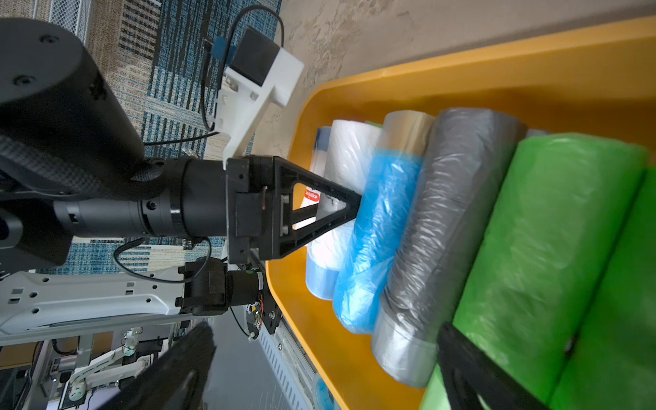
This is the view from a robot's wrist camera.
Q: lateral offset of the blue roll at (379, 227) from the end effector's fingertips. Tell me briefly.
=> Something like 3.9 cm right.
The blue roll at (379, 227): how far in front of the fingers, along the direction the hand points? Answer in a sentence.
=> It's 7.7 cm.
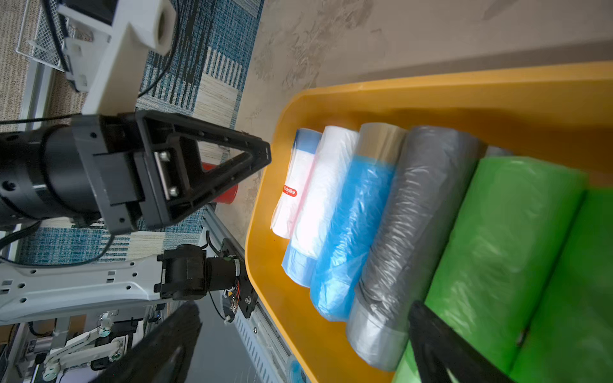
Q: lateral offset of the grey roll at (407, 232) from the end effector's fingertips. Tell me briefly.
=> Something like 6.6 cm right.
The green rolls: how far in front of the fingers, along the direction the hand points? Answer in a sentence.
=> It's 1.8 cm.
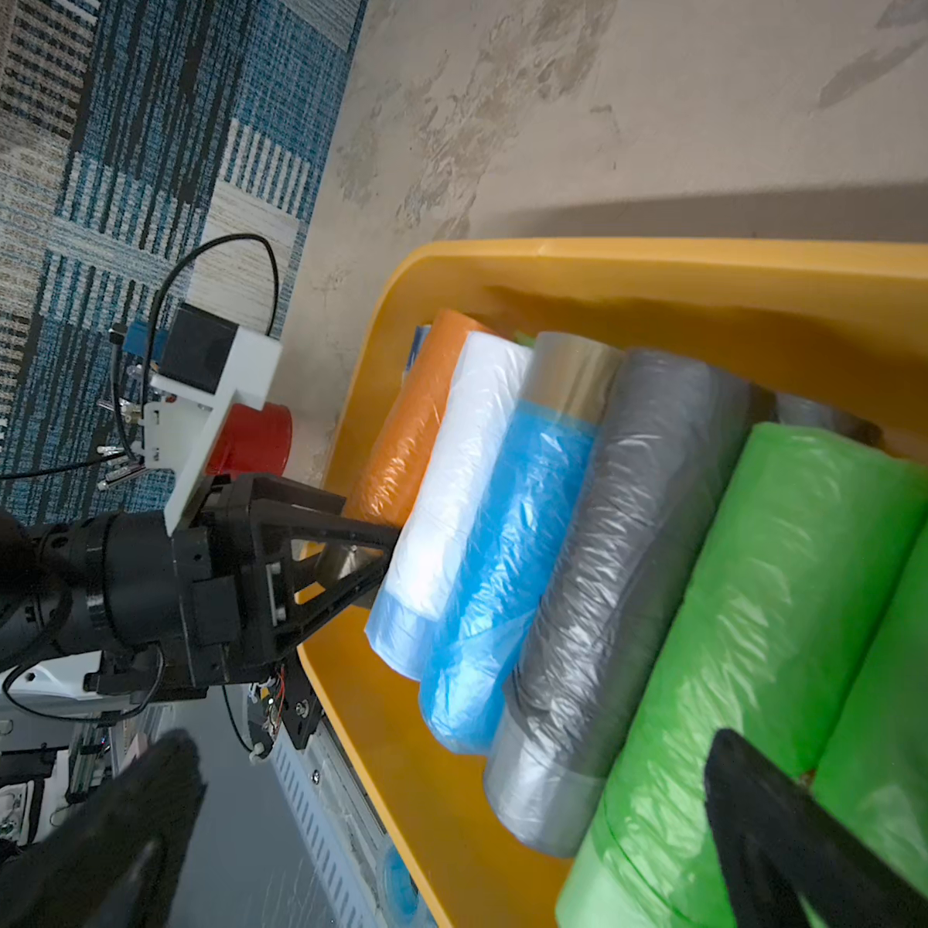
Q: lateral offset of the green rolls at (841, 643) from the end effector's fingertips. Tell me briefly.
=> Something like 9.0 cm right.
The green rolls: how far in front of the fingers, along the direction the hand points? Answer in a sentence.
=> It's 2.7 cm.
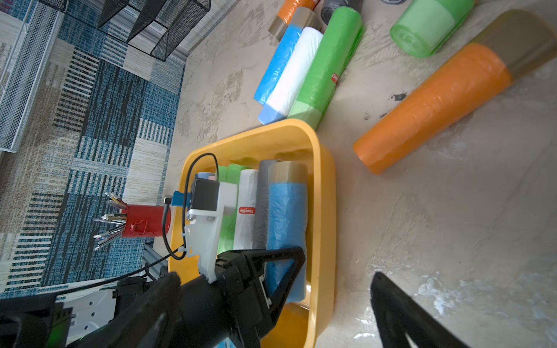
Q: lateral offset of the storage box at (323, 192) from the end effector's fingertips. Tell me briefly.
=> Something like 5.0 cm right.
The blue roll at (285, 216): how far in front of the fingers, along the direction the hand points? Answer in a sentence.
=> It's 12.6 cm.
